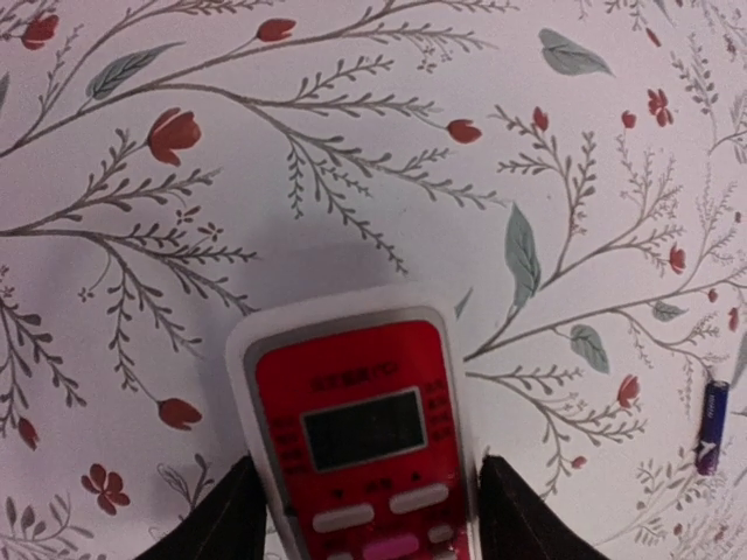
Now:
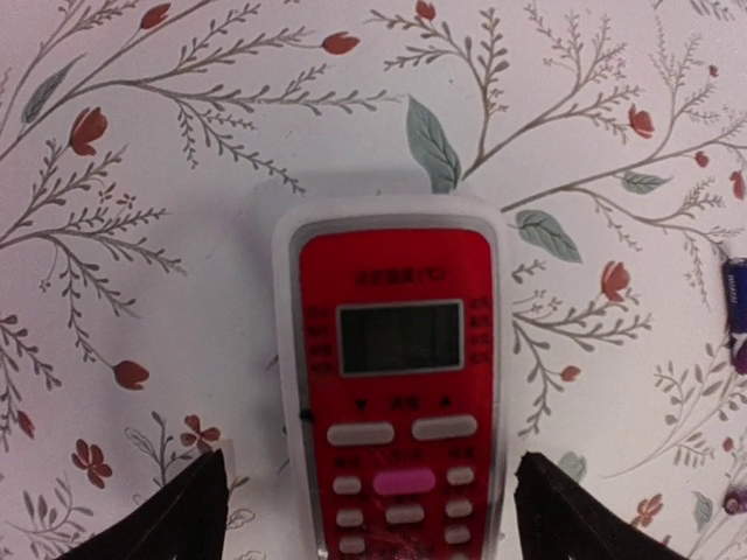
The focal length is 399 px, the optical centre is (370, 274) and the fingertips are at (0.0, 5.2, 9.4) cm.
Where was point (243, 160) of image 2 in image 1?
[352, 225]
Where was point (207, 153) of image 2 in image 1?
[315, 207]
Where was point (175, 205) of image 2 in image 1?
[269, 253]
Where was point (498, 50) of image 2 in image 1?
[590, 175]
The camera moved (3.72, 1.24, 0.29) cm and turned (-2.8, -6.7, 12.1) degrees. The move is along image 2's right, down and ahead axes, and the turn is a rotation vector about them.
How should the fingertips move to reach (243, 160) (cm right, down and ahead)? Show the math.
In image 1: (352, 225)
Lens distortion: small
Corrected for the turn = (352, 225) rotated by (2.8, 6.7, -12.1) degrees = (386, 205)
Parallax in x = 386 − 243 = 143 px
Pixels from centre = 386 − 370 = 16 px
Depth = (focal length × move right − pixels from centre × move ahead) / parallax = (399 × 3.72 − 16 × 0.29) / 143 = (1484.28 − 4.64) / 143 = 1479.64 / 143 = 10.3 cm
Right of the camera ≈ -3.5 cm
Down from the camera ≈ -3.2 cm
From the fingertips = (right, down, depth) − fingertips = (-3.5, -3.2, 10.3) − (0.0, 5.2, 9.4) = (-3.5, -8.4, 0.9) cm
Would the fingertips close on that exact spot? no
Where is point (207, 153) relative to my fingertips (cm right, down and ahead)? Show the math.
In image 1: (315, 207)
Lens distortion: too large to triangulate
Depth by eye ≈ 9.7 cm
Right of the camera ≈ -4.4 cm
Down from the camera ≈ -3.2 cm
From the fingertips = (right, down, depth) − fingertips = (-4.4, -3.2, 9.7) − (0.0, 5.2, 9.4) = (-4.4, -8.4, 0.3) cm
Would the fingertips close on that exact spot? no
